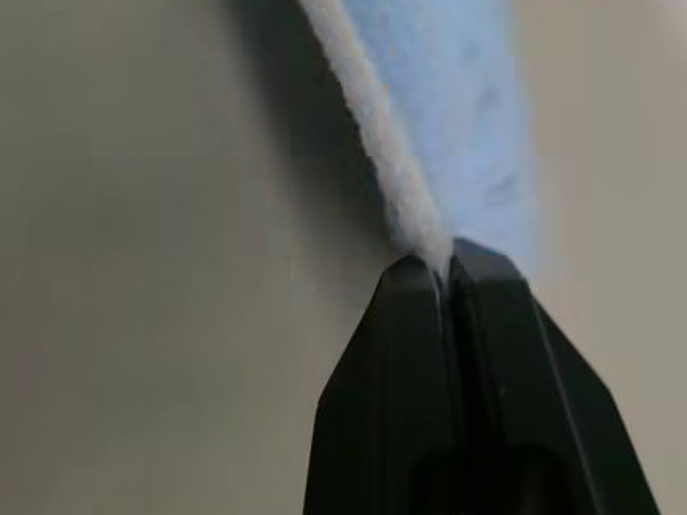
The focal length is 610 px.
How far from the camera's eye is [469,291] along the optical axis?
0.07 metres

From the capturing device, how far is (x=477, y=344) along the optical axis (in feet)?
0.22

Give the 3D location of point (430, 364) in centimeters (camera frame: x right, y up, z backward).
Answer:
(0.9, -1.1, -6.5)

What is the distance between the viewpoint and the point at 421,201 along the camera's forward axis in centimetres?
8.9

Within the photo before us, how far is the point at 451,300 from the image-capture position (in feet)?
0.26

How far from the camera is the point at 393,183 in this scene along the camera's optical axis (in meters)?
0.09

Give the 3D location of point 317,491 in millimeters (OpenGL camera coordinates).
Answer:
(-2, -22, -58)

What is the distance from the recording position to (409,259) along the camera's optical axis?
8.3 centimetres

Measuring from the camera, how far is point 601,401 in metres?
0.06

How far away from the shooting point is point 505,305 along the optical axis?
7.0cm

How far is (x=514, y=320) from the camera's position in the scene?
0.07m
